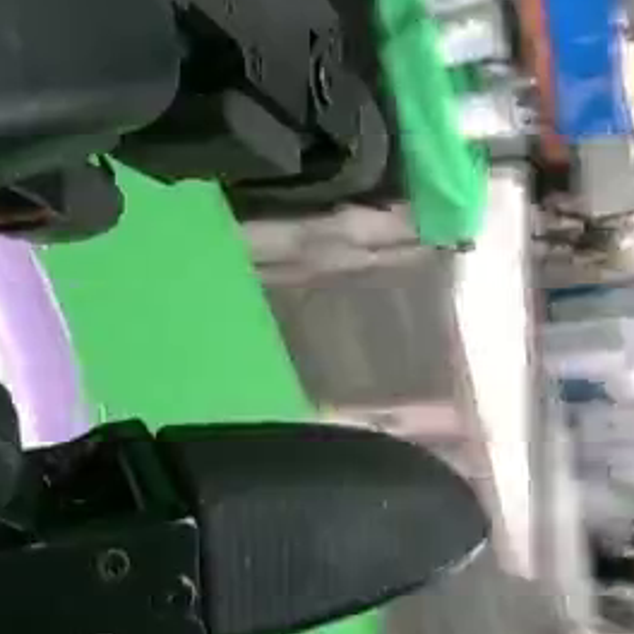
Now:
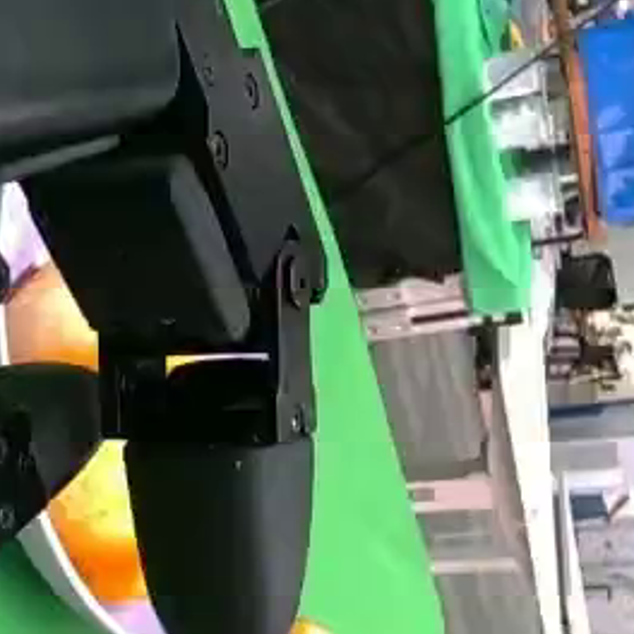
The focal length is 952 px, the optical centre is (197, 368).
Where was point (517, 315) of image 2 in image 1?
[469, 243]
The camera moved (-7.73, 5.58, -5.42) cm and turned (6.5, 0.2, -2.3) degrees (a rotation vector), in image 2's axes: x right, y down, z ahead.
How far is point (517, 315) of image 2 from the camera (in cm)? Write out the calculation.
In image 1: (469, 243)
Lens distortion: small
With the camera's turn undone = (469, 243) rotated by (-6.5, -0.2, 2.3) degrees = (466, 363)
Disparity in x = 466 − 517 = -51 px
Pixels from centre = 466 − 197 = 269 px
Depth = (focal length × move right − pixels from centre × move ahead) / disparity = (952 × (-7.73) − 269 × (-5.42)) / (-51) = (-7358.96 − (-1457.98)) / (-51) = -5900.98 / (-51) = 115.7 cm
